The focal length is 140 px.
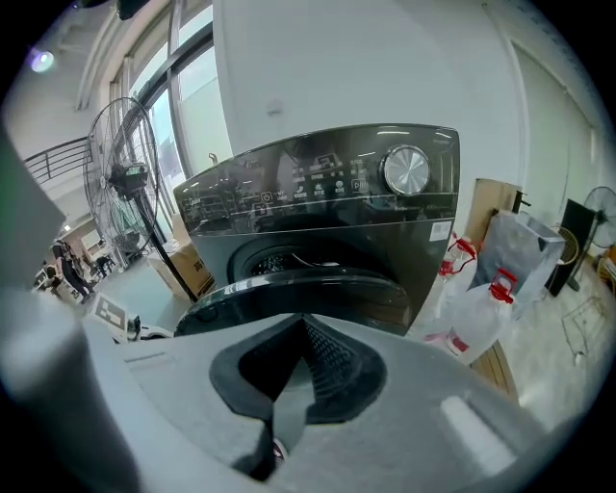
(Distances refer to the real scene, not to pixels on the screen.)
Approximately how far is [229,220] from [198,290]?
1.18 metres

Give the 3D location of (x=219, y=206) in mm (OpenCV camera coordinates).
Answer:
(-162, -70, 250)

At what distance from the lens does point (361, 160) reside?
0.530ft

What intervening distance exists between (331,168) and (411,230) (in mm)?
150

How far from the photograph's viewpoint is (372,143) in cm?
14.9

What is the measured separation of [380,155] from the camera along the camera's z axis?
15.3cm

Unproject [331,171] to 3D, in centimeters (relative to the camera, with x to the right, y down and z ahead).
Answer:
(3.4, -9.3, 17.6)

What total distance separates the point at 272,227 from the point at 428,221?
0.25 meters

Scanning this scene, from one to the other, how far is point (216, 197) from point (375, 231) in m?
0.28

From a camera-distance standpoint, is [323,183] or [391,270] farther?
[391,270]

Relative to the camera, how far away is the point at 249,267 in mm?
327

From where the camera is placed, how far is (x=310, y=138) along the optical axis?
0.16m

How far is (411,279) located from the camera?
239 millimetres

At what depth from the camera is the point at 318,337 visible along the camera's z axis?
85 millimetres

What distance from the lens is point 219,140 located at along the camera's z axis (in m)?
1.12

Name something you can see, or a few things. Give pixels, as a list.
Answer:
- door (299, 294)

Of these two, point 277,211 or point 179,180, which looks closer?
point 277,211

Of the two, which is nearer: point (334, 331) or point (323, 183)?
point (334, 331)
